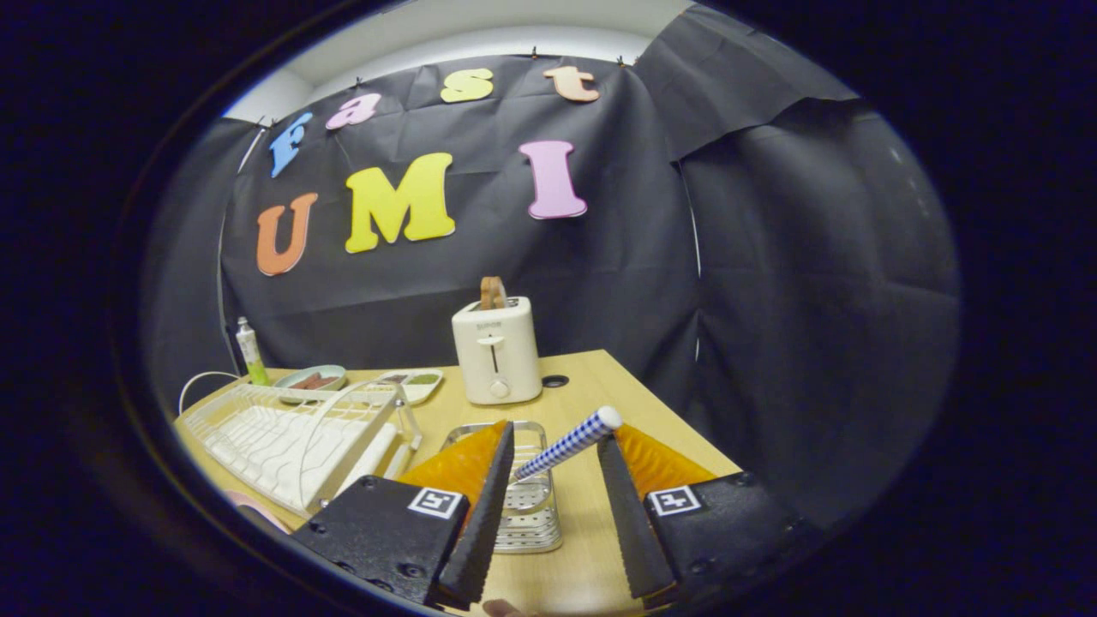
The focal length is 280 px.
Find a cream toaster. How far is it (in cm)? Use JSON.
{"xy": [493, 331], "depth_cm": 37.4}
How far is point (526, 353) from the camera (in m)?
0.399
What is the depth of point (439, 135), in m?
0.622
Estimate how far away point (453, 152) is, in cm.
64.4
